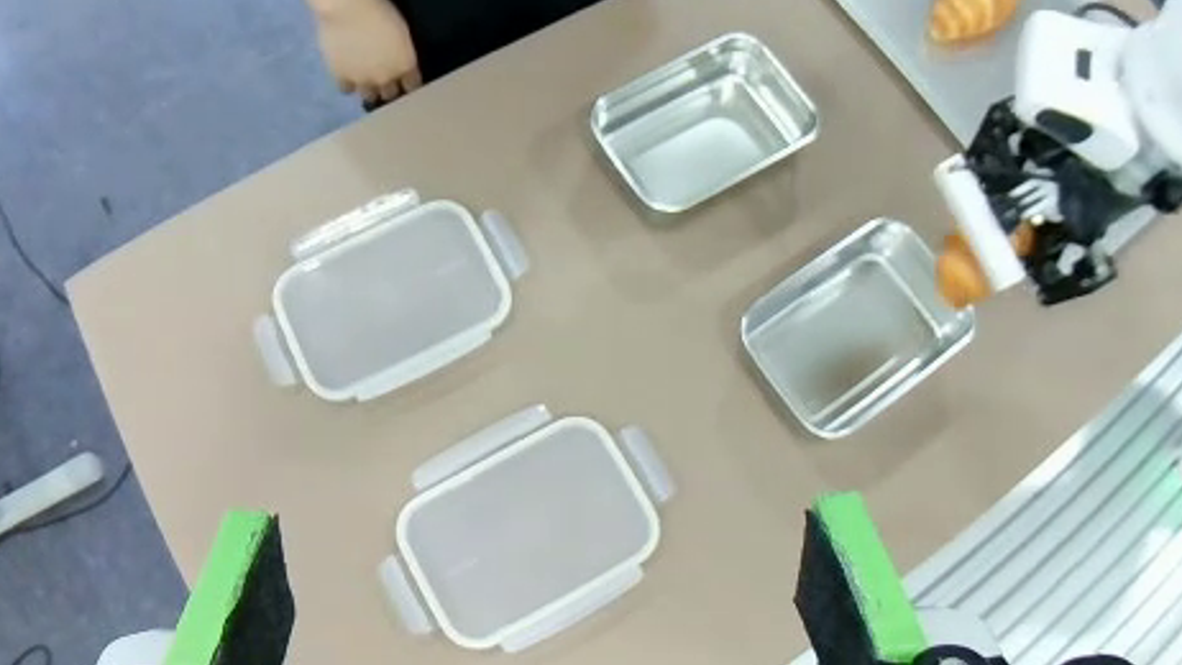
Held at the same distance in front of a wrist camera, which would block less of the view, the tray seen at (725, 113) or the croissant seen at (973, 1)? the croissant
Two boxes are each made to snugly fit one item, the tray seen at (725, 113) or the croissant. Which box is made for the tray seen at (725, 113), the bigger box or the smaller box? the bigger box
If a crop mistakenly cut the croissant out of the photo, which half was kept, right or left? left
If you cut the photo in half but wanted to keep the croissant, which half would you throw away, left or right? left
